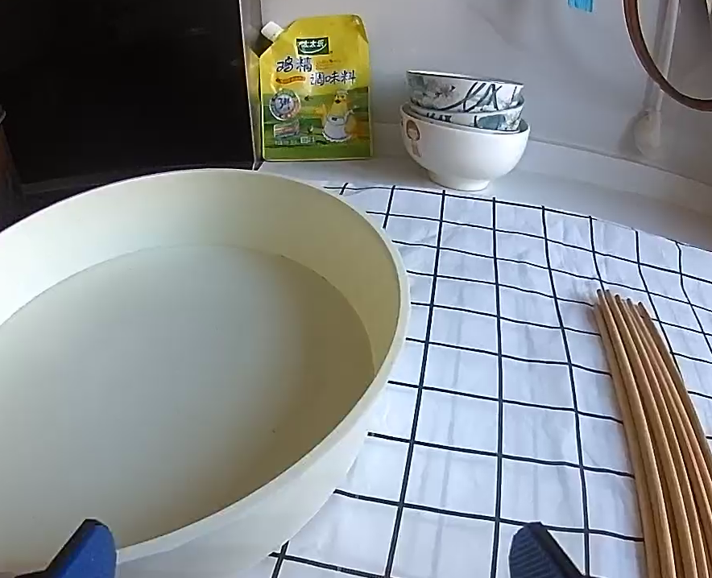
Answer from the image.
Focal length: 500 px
Taking depth into account, the point at x=128, y=15 and the seasoning pouch at x=316, y=89 are 22.9 cm apart.
Taking depth into account, the point at x=174, y=130 and the cream basin at x=122, y=371 are 36.0 cm apart.
Taking depth into account, the point at x=167, y=24 and the point at x=657, y=34 are 55.0 cm apart.
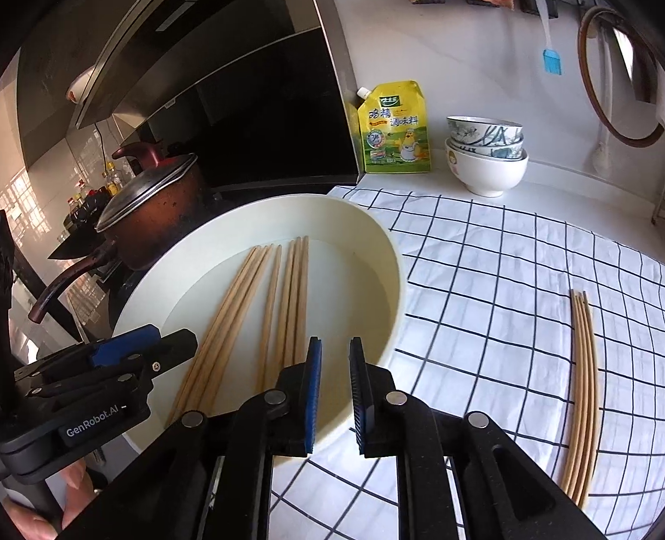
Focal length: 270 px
Taking depth into account, the point at x=404, y=405 and the checked cloth at x=504, y=273 are 24.1 cm apart.
Taking depth into account, the point at x=553, y=310 and the point at x=323, y=328 are 23.0 cm apart.
Taking depth into account, the point at x=440, y=350 and the point at x=413, y=242 are 14.5 cm apart.
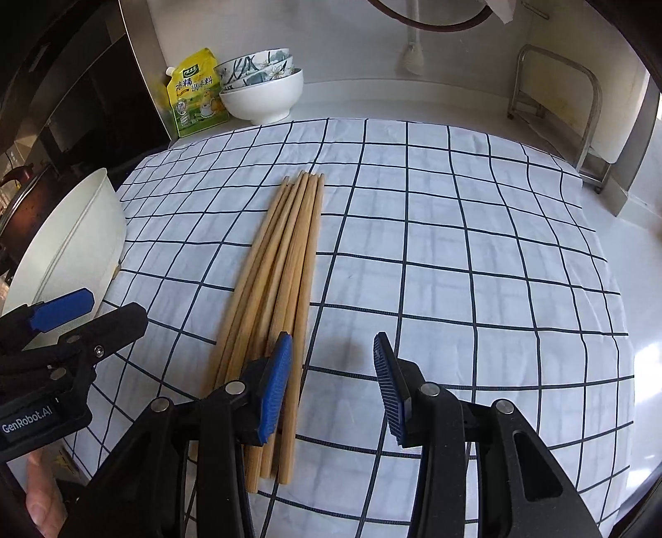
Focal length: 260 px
Taking depth into account, the checked cloth at x=454, y=232 and the point at x=346, y=131 are 17.2 cm apart.
Taking depth into account, the point at x=303, y=424 and the point at x=255, y=287 are 8.6 cm apart.
Taking depth into account, the point at x=340, y=107 and the point at x=325, y=258 are 32.3 cm apart.
